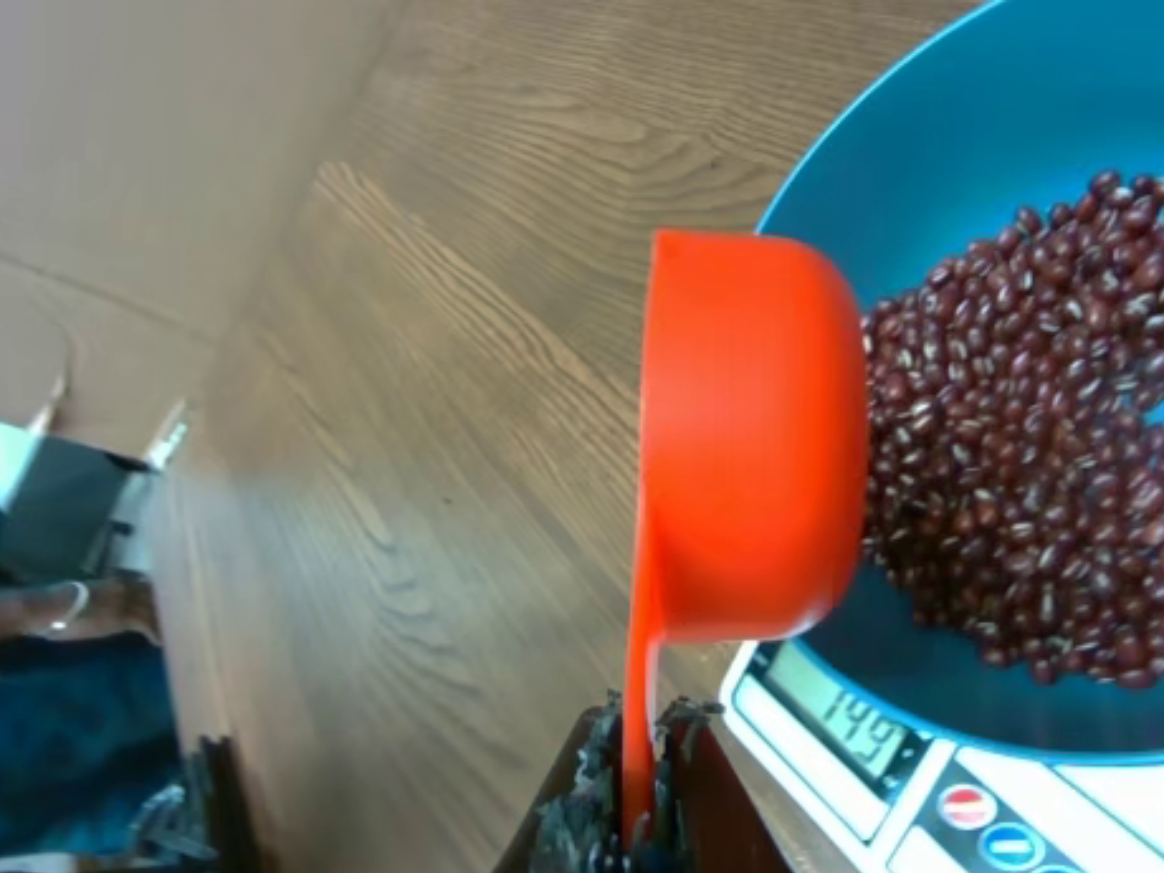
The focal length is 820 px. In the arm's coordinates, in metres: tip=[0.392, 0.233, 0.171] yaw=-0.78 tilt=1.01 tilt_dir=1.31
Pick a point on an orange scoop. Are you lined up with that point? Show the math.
Orange scoop: pixel (752, 431)
Where the gripper would land if lowered straight down: (1050, 780)
Gap right in the image ≈ 0.014 m, after correcting for the viewing angle (in raw pixels, the point is left of the landing spot)
Gap up in the image ≈ 0.037 m
Image right, in the arm's axes = (cos(yaw), sin(yaw)) = (cos(-0.78), sin(-0.78)) = (0.711, -0.703)
Image up, in the arm's axes = (-sin(yaw), cos(yaw)) = (0.703, 0.711)
Move = gap right * image right + gap up * image up = 0.014 * (0.711, -0.703) + 0.037 * (0.703, 0.711) = (0.036, 0.016) m
Goal = tip + move = (0.392, 0.233) + (0.036, 0.016) = (0.428, 0.249) m
Length of the move = sqrt(0.036^2 + 0.016^2) = 0.039 m
Lined up (within 0.02 m)? 0.039 >= 0.02, so no
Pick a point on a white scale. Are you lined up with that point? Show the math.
White scale: pixel (970, 831)
Where the gripper would land if lowered straight down: (1050, 780)
Gap right in the image ≈ -0.024 m
Gap up in the image ≈ -0.013 m
Image right, in the arm's axes = (cos(yaw), sin(yaw)) = (cos(-0.78), sin(-0.78)) = (0.711, -0.703)
Image up, in the arm's axes = (-sin(yaw), cos(yaw)) = (0.703, 0.711)
Move = gap right * image right + gap up * image up = -0.024 * (0.711, -0.703) + (-0.013) * (0.703, 0.711) = (-0.026, 0.008) m
Goal = tip + move = (0.392, 0.233) + (-0.026, 0.008) = (0.366, 0.241) m
Length of the move = sqrt((-0.026)^2 + 0.008^2) = 0.027 m
Lined up (within 0.02 m)? 0.027 >= 0.02, so no
